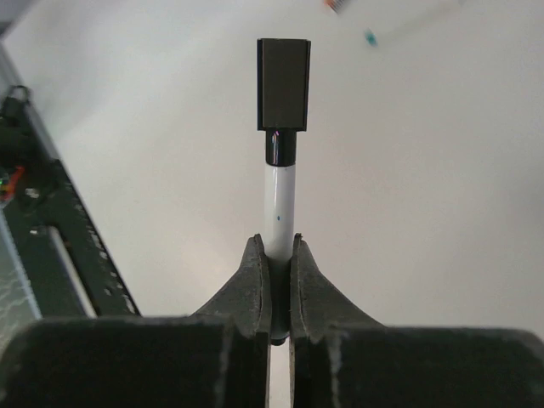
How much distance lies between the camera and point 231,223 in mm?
400

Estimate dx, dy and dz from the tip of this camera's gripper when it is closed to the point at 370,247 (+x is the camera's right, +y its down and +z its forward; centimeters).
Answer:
(8.8, 2.4, 19.0)

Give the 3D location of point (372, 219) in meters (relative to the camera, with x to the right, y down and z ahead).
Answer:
(0.095, 0.015, 0.344)

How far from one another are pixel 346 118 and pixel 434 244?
0.498 ft

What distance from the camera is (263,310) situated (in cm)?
8.1

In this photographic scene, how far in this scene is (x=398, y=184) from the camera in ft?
1.120

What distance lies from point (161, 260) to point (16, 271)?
235 mm

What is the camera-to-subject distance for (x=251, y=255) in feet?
0.391

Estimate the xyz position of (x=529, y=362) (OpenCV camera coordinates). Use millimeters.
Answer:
(23, 14, 31)

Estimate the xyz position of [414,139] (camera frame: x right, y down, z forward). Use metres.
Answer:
(0.136, -0.061, 0.344)

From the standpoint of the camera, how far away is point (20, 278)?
1.640 ft

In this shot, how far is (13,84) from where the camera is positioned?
60.3 centimetres

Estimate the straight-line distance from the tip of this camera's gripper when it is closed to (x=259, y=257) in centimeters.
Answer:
3.3

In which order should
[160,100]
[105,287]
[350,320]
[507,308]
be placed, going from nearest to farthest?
[350,320], [507,308], [105,287], [160,100]

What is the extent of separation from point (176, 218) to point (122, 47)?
27.7 centimetres

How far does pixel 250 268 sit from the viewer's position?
11.0cm

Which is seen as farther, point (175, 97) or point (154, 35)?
point (154, 35)

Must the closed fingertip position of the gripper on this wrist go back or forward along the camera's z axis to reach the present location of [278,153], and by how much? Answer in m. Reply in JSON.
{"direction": "back", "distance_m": 0.048}

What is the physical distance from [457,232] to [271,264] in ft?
0.844

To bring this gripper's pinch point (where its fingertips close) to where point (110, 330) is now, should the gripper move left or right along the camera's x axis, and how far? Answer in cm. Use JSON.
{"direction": "left", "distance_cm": 1.9}

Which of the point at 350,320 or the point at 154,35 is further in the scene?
the point at 154,35

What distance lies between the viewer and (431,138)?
33.8 centimetres

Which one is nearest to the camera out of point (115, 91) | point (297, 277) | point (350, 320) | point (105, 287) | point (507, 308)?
point (350, 320)

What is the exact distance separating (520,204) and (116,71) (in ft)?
1.696

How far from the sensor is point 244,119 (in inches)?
16.60

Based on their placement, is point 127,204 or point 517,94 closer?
point 517,94

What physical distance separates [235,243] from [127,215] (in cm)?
15.5
